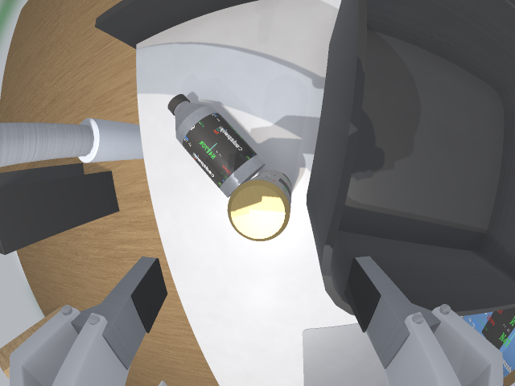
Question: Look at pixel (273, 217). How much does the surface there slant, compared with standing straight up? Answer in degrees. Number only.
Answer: 90

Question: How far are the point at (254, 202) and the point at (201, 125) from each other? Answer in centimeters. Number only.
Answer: 12.8

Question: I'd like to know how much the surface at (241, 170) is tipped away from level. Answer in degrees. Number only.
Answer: 19

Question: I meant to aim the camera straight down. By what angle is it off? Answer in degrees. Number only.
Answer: 13

